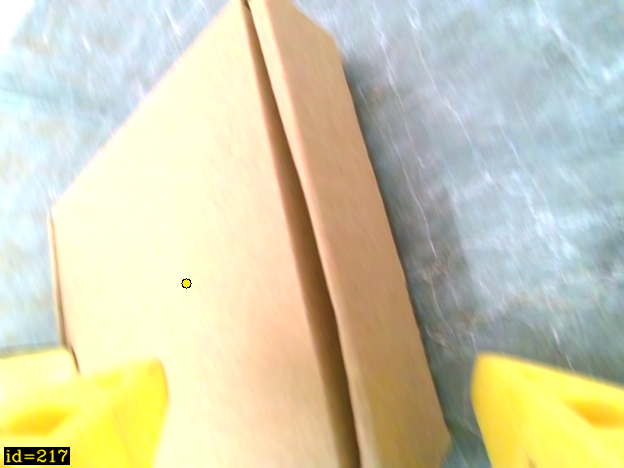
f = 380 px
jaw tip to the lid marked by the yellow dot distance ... 2.4 inches
